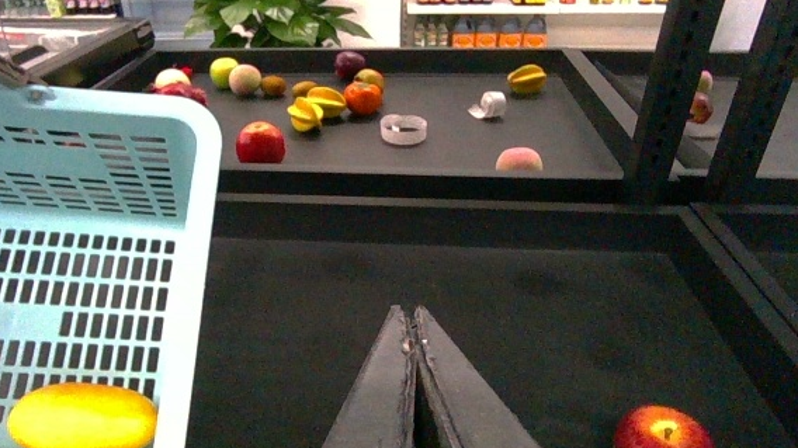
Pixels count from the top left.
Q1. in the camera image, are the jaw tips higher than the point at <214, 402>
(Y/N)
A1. Y

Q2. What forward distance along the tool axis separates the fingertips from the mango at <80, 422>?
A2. 0.208 metres

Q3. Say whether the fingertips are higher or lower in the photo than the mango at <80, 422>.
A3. higher

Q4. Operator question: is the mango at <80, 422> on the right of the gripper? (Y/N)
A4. N

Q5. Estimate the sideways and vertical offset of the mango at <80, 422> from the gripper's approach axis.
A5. left by 0.217 metres and down by 0.299 metres

